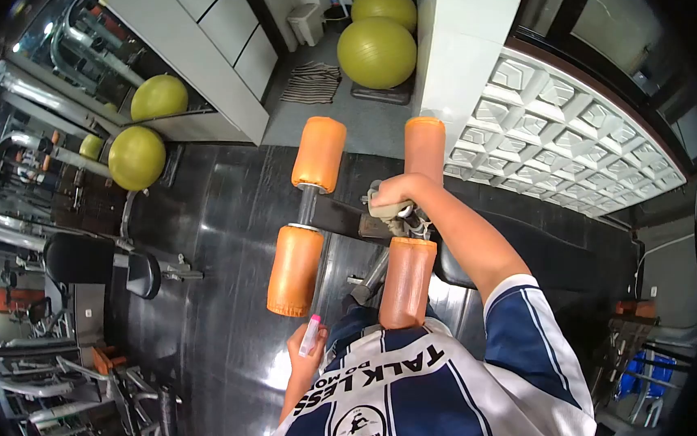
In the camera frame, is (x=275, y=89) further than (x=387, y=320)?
Yes

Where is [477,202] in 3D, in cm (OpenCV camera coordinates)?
(81.6, -10.4, 143.0)

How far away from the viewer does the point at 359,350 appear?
0.405 metres

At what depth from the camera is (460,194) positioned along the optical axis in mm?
1454

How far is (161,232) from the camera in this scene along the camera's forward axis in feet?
5.268

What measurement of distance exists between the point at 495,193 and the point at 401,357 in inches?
56.17

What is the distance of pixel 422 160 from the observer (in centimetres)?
64.4

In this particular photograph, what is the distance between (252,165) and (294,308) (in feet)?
4.165

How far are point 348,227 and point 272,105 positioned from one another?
1.425 metres

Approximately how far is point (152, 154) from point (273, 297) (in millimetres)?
1595

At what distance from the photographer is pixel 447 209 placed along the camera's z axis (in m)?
0.378

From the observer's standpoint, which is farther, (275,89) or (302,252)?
(275,89)

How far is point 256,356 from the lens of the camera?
4.426 ft

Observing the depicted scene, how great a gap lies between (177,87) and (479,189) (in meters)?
2.294

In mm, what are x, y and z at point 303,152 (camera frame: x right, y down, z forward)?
(-125, -186, 687)

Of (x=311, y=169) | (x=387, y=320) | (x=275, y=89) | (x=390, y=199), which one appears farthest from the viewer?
(x=275, y=89)

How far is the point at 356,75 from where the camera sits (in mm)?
1315

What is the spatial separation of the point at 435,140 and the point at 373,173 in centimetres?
89.6

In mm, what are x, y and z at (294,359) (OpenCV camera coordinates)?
(-107, 287, 441)

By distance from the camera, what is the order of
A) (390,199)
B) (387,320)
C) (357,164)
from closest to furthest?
1. (390,199)
2. (387,320)
3. (357,164)

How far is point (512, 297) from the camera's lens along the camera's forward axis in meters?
0.240

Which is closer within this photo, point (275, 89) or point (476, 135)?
point (476, 135)

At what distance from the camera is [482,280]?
0.317m
